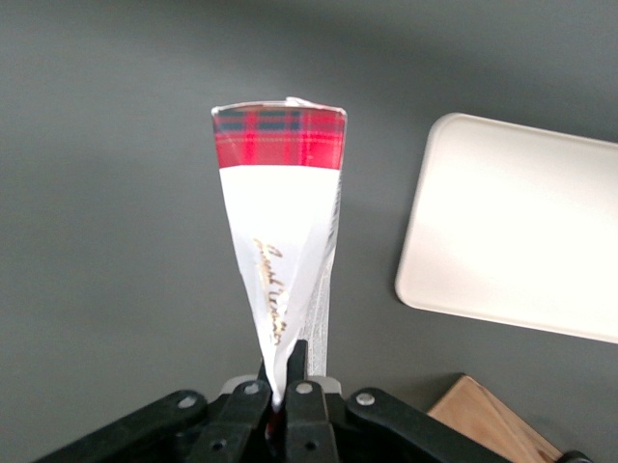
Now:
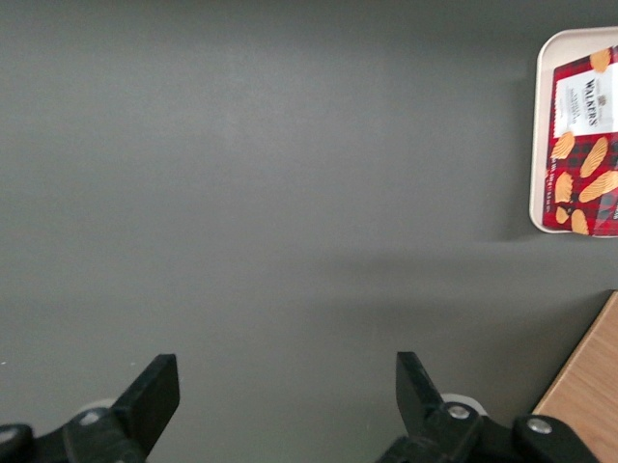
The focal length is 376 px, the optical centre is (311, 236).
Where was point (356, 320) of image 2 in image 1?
[209, 351]
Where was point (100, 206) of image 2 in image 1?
out of view
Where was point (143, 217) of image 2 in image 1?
[2, 197]
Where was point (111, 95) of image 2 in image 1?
out of view
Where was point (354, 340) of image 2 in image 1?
[204, 371]
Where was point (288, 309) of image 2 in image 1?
[141, 325]
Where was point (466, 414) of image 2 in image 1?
on the gripper
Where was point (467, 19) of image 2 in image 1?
[374, 78]
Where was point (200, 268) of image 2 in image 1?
[56, 264]
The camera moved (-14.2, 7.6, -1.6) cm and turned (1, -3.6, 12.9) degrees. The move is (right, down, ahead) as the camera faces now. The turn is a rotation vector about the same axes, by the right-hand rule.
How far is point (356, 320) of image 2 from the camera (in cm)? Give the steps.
Match in image 1: (209, 351)
Lens distortion: small
Without the rotation = (209, 351) rotated by (-1, 3.6, -12.9) degrees = (262, 374)
Shift in x = 262 - 356 = -94 px
Pixels from centre = 262 - 311 = -49 px
Depth = (focal length × move right - pixels from centre × move ahead) / shift = (376 × (-14.2) - (-49) × (-1.6)) / (-94) = (-5339.2 - 78.4) / (-94) = -5417.6 / (-94) = 57.6 cm
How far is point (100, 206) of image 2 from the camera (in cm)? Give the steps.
Match in image 1: out of view, so can't triangulate
Estimated depth ≈ 55.2 cm
